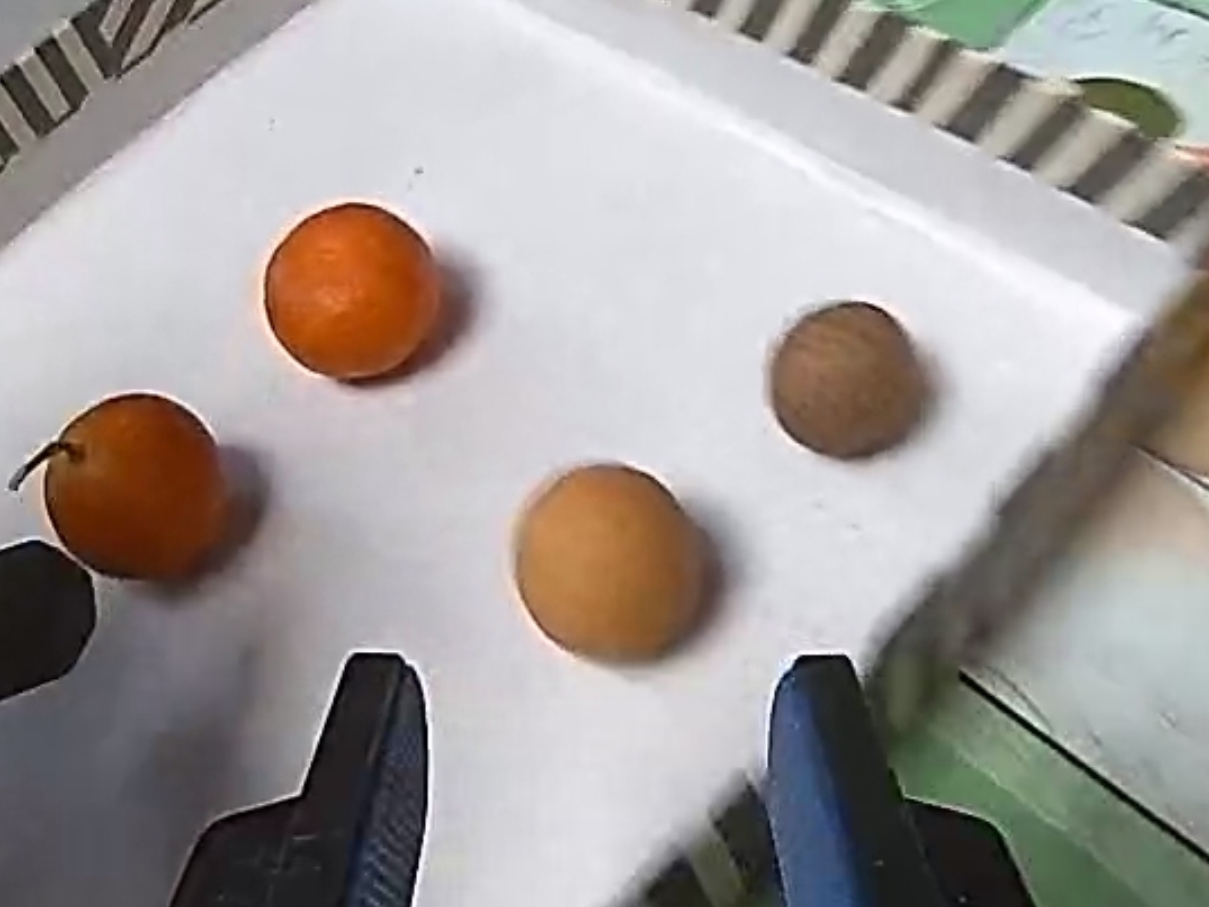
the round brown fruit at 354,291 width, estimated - 3.1 centimeters
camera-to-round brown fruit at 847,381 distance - 20.0 centimeters
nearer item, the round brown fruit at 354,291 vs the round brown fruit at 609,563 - the round brown fruit at 609,563
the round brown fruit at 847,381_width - 2.3 centimeters
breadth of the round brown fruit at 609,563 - 2.7 centimeters
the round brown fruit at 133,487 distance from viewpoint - 21.4 centimeters
